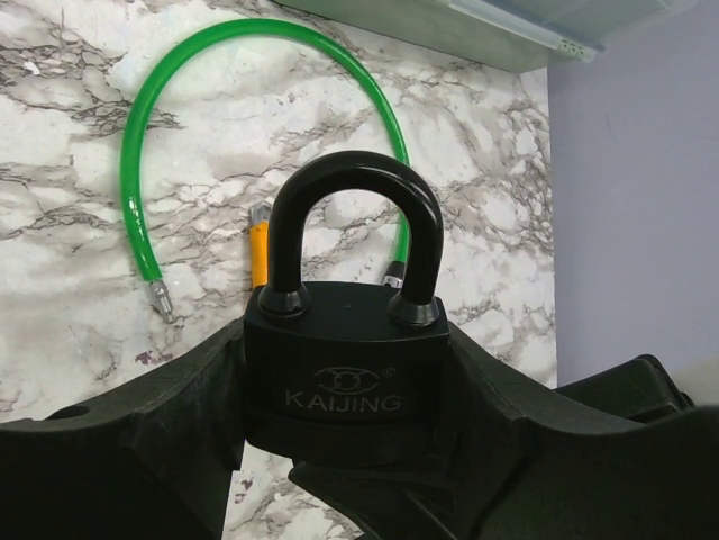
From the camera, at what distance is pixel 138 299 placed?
0.307m

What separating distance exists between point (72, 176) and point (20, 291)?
0.079 meters

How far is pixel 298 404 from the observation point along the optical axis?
0.118m

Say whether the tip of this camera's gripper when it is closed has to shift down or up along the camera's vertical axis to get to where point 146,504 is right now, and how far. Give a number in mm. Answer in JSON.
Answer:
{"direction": "down", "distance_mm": 17}

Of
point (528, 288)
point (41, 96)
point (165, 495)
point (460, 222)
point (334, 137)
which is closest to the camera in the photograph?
point (165, 495)

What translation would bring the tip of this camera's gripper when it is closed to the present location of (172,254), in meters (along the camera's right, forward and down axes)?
(-0.133, 0.172, -0.034)

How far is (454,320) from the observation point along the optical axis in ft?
1.729

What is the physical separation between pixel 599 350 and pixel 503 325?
187mm

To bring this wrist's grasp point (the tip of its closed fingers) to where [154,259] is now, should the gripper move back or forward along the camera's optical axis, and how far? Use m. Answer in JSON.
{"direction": "forward", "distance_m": 0.156}

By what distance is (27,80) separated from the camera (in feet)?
0.877

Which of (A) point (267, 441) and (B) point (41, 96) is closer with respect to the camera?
(A) point (267, 441)

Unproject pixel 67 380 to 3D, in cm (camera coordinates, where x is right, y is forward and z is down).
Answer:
(-19.0, 28.0, 6.8)

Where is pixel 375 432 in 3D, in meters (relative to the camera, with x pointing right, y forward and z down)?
(0.003, 0.120, 0.043)

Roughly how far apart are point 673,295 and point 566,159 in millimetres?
251

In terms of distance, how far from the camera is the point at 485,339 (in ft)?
1.861

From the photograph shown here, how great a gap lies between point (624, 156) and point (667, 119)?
6.6 cm

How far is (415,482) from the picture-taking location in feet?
0.448

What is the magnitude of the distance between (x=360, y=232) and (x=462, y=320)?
0.614 ft

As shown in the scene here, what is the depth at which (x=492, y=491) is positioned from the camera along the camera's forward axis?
0.074 m

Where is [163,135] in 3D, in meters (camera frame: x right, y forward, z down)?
(-0.145, 0.317, -0.101)

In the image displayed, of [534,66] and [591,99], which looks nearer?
[534,66]

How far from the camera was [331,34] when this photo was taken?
0.413 metres

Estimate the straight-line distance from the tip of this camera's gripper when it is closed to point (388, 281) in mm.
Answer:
292

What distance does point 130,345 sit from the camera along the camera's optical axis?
30.3 centimetres

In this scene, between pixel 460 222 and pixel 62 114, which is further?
pixel 460 222

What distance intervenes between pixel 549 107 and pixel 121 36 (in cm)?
62.0

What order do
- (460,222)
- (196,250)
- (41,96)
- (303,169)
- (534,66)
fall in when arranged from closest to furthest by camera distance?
(303,169)
(41,96)
(196,250)
(460,222)
(534,66)
